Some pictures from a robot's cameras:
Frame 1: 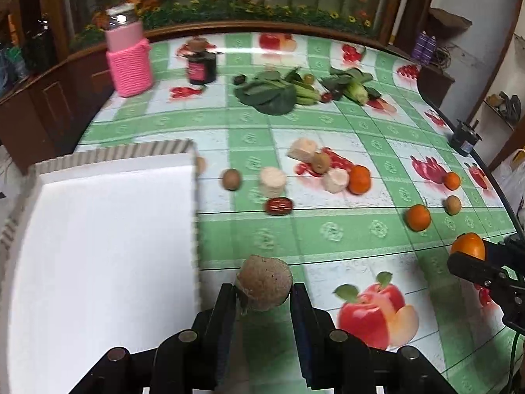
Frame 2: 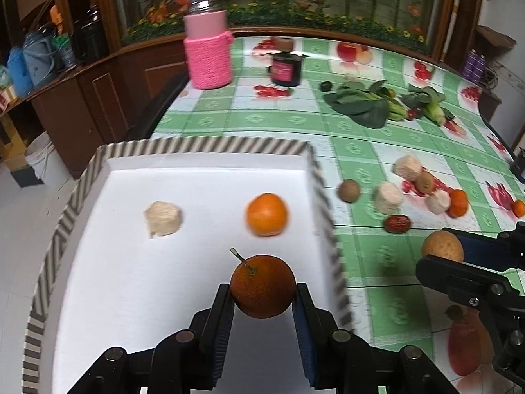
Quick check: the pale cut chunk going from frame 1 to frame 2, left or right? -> left
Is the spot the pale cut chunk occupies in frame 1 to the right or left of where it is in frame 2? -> right
